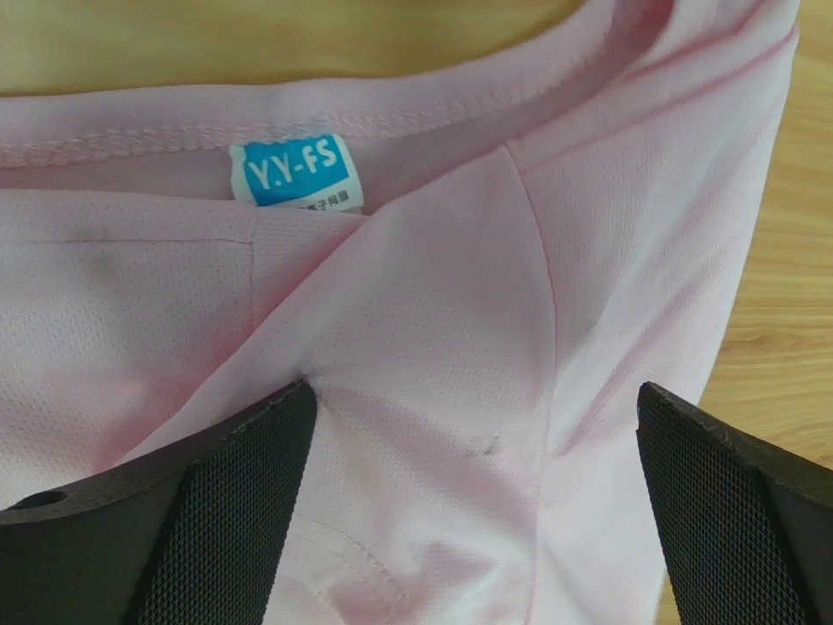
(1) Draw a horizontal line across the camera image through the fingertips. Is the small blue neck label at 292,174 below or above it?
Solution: Above
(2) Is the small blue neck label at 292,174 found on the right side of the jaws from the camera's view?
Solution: No
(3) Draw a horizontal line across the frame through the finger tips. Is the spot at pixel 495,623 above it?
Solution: No
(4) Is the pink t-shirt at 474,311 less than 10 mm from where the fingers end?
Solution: No
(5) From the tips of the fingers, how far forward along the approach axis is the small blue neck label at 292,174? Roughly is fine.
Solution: Approximately 2 cm
